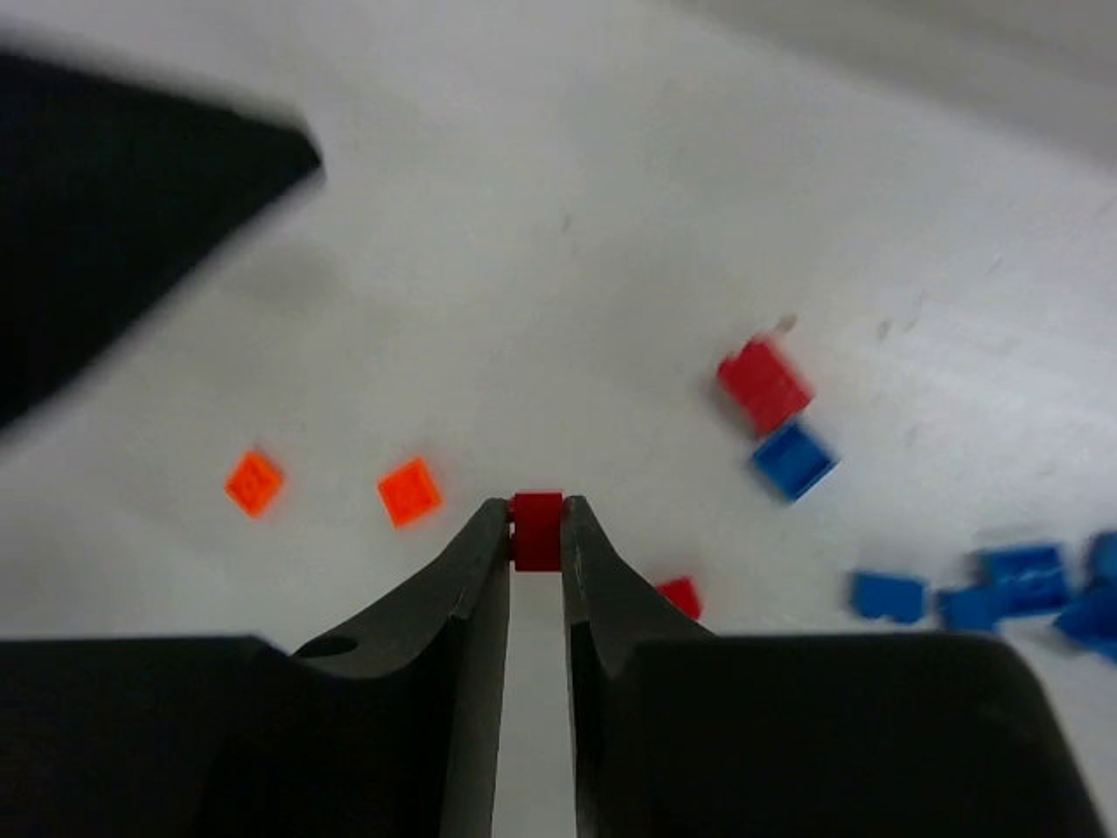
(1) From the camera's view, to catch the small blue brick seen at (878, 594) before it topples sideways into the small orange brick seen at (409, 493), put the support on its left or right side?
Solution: left
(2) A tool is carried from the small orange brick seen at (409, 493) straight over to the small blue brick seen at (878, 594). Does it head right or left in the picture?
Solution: right
